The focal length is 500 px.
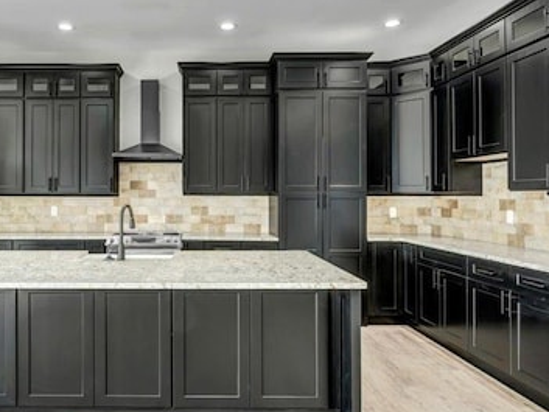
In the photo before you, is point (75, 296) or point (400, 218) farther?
point (400, 218)

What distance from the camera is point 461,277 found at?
4.32m

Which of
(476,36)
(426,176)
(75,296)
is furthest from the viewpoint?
(426,176)

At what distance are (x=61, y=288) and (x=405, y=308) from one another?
3.71 meters

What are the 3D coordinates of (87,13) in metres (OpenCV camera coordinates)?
(-1.52, -1.58, 3.88)

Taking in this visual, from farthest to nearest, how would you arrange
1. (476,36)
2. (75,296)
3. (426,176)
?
(426,176) → (476,36) → (75,296)

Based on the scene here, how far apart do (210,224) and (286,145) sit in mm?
1308

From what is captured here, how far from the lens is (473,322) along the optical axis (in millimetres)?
4168

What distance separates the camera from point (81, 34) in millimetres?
4464

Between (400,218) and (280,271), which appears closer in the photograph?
(280,271)

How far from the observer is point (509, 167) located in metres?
4.06

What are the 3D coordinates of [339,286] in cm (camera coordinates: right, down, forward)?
(31, 40, 264)

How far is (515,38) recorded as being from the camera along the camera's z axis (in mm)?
3950

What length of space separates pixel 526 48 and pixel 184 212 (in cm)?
346

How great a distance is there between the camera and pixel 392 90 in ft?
18.3

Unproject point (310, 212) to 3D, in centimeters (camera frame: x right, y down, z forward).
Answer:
(32, 6, 508)

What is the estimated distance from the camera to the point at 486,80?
440 centimetres

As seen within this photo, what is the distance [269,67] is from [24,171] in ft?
9.27

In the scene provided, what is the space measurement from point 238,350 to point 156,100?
11.0 ft

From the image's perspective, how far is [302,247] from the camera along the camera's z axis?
5085 millimetres

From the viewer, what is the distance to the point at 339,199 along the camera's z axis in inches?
202

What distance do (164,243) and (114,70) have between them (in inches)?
75.9
